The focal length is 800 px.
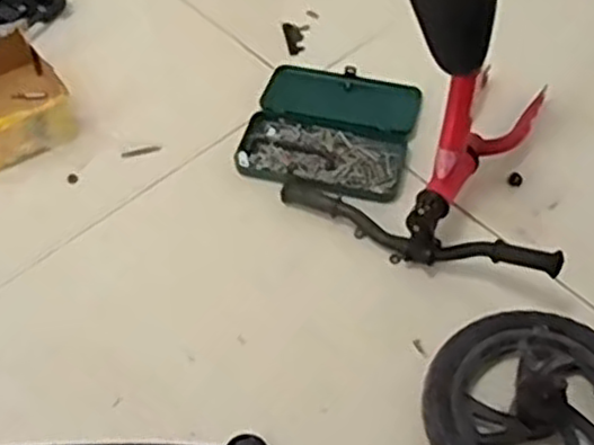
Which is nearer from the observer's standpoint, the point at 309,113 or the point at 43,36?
the point at 309,113

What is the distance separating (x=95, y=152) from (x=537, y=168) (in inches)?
26.85

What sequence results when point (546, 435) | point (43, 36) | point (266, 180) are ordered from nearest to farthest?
point (546, 435) < point (266, 180) < point (43, 36)

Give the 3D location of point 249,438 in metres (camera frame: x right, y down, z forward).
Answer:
(-0.057, 0.261, 0.965)

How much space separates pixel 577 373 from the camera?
97.4cm

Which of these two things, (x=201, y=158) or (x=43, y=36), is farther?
(x=43, y=36)

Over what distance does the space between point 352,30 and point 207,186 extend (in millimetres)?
409

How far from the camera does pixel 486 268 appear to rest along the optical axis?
1.075 m

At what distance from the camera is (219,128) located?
126.5 centimetres

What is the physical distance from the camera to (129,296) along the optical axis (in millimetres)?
1112

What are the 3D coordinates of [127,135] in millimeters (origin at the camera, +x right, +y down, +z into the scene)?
(-267, -137, 1274)

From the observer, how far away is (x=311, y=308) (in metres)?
1.061

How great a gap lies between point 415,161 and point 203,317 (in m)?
0.401

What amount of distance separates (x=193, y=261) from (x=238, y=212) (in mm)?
98

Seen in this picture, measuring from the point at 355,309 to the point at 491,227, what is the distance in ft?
0.808

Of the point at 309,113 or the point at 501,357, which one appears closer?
the point at 501,357

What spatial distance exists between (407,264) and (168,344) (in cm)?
34.1

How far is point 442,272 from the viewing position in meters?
1.085

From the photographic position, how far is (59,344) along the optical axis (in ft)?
3.519

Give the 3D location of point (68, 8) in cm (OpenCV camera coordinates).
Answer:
(-41.3, -38.8, 146.2)

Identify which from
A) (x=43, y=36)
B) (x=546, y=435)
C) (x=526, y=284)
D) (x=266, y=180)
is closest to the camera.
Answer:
(x=546, y=435)

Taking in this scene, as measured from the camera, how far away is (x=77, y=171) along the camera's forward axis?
123.5 cm

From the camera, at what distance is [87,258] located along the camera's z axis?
45.37 inches
